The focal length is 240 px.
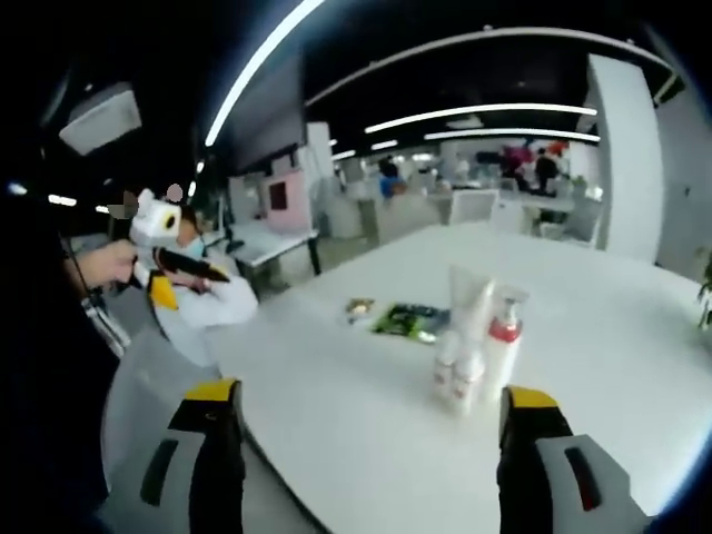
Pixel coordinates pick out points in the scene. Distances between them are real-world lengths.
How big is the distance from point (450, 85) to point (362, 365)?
4.360 meters

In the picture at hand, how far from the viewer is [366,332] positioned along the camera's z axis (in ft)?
1.555

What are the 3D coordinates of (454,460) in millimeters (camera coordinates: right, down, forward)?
(99, 215, 205)

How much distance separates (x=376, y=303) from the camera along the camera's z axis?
1.895 ft

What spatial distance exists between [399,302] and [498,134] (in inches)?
189.80

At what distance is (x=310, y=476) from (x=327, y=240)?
406.6cm

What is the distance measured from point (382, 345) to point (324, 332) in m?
0.136

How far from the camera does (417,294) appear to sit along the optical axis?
586 millimetres

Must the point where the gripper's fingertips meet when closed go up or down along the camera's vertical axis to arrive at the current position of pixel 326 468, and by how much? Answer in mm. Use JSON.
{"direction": "down", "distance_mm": 178}

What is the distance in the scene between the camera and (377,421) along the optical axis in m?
0.279

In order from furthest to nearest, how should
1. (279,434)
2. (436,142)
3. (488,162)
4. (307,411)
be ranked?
(436,142), (488,162), (307,411), (279,434)

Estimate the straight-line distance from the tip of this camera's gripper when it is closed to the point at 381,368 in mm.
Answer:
265

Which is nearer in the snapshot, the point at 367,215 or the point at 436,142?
the point at 367,215

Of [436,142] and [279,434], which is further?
[436,142]

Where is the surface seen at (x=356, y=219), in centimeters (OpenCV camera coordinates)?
(-22.3, -94.4, 372.6)

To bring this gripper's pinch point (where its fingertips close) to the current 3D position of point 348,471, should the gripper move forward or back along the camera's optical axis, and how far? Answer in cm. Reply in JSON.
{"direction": "forward", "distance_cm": 8.4}

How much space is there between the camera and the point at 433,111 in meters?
3.850

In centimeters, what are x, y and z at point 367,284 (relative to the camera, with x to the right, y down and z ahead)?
(-0.8, 1.7, 68.5)

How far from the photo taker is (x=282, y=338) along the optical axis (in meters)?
0.487

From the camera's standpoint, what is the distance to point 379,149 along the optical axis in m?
4.744

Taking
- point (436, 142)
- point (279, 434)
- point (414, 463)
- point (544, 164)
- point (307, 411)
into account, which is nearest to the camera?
point (414, 463)

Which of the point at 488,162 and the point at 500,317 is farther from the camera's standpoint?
the point at 488,162

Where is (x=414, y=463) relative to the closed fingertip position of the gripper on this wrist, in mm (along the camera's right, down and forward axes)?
(41, 163, 85)

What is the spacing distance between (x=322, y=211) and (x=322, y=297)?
3.844 m

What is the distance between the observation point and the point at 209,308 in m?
0.542

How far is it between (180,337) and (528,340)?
2.888 ft

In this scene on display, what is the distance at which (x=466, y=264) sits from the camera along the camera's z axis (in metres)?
0.711
